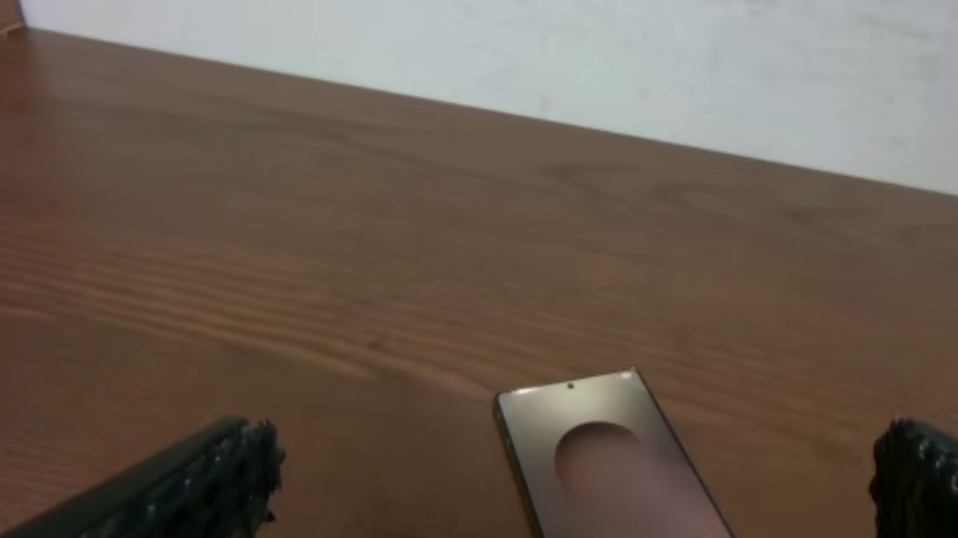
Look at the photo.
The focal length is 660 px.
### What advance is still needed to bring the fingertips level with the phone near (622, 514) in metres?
0.122 m ahead.

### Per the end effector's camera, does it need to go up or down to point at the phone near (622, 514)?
The gripper should go down.

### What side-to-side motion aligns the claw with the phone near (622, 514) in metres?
0.020 m right or so.

